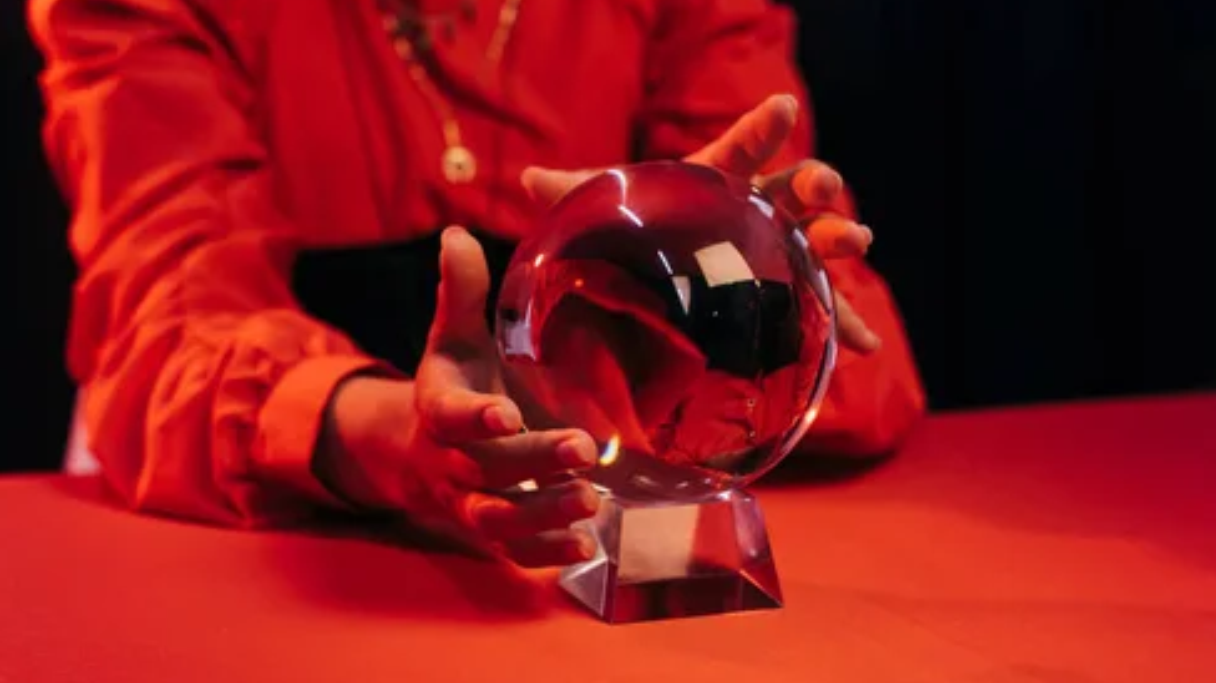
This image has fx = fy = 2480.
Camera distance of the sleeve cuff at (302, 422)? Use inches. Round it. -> About 44 inches
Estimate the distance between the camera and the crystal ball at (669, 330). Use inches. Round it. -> About 35 inches
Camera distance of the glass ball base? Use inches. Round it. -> About 38 inches
